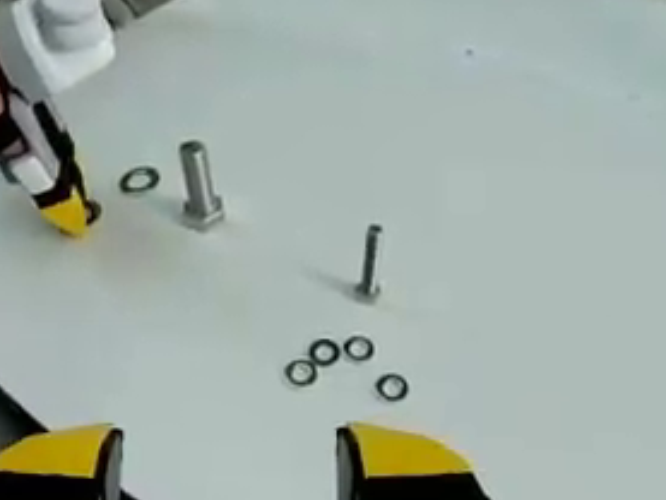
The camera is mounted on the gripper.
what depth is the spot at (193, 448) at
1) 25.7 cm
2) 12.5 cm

1

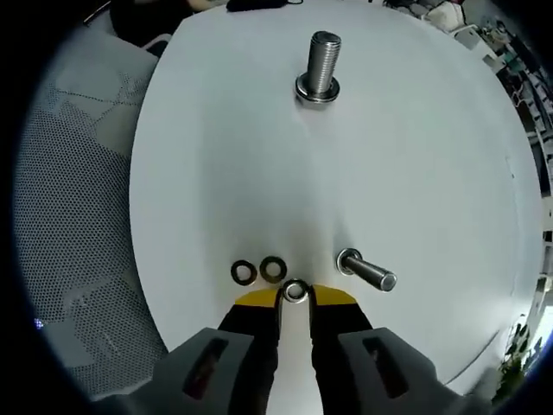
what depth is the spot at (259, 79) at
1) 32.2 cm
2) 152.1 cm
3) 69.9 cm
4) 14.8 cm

4

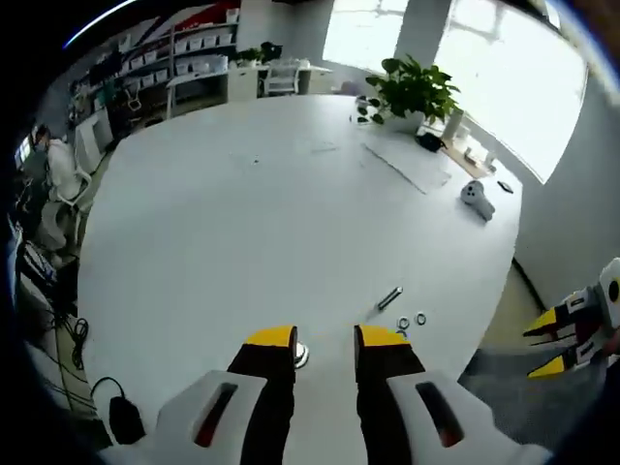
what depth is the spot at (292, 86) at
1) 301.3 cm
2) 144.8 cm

1

